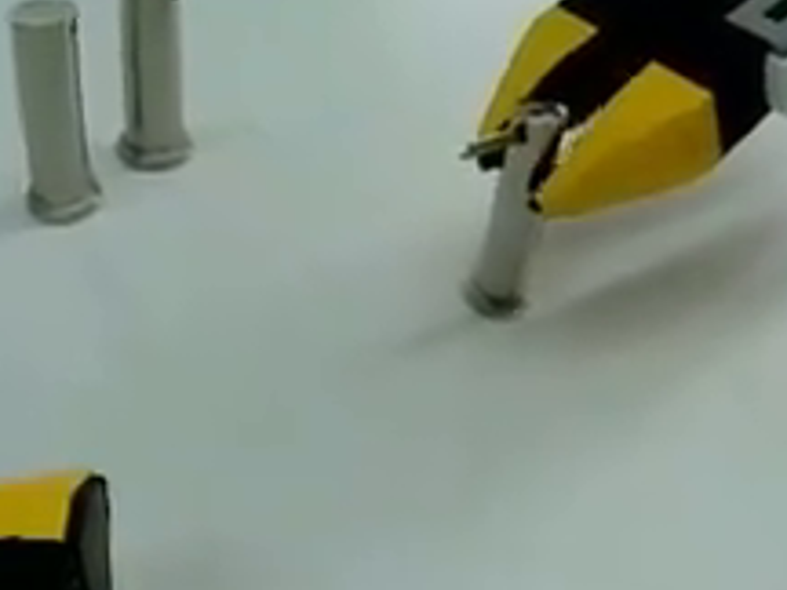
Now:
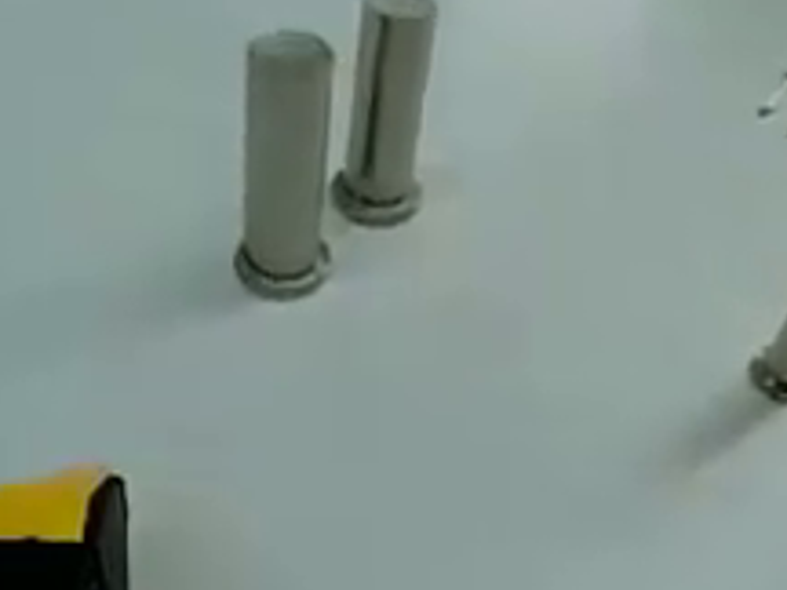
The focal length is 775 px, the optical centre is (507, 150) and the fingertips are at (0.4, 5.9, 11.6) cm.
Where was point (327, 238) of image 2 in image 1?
[99, 178]
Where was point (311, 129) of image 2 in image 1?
[66, 81]
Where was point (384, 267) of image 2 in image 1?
[147, 205]
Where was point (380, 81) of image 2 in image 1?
[138, 44]
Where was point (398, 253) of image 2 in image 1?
[163, 194]
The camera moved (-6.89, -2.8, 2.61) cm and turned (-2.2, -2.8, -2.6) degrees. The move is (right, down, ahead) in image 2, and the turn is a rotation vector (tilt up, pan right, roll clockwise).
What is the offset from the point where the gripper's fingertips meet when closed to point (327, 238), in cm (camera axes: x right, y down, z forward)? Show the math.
Match in image 1: (99, 178)
Lens distortion: too large to triangulate
Depth ≈ 21.0 cm
Right of the camera = (x - centre x) * depth / focal length = (327 - 507) * 21.0 / 775 = -4.9 cm
Down from the camera = (y - centre y) * depth / focal length = (238 - 150) * 21.0 / 775 = 2.4 cm
From the fingertips = (right, down, depth) - fingertips = (-4.9, 2.4, 21.0) - (0.4, 5.9, 11.6) = (-5.3, -3.5, 9.4) cm
Between the fingers? no
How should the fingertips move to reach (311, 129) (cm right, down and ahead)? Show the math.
Match in image 1: (66, 81)
Lens distortion: too large to triangulate
Depth ≈ 16.8 cm
Right of the camera = (x - centre x) * depth / focal length = (311 - 507) * 16.8 / 775 = -4.2 cm
Down from the camera = (y - centre y) * depth / focal length = (129 - 150) * 16.8 / 775 = -0.5 cm
From the fingertips = (right, down, depth) - fingertips = (-4.2, -0.5, 16.8) - (0.4, 5.9, 11.6) = (-4.6, -6.4, 5.2) cm
Between the fingers? no
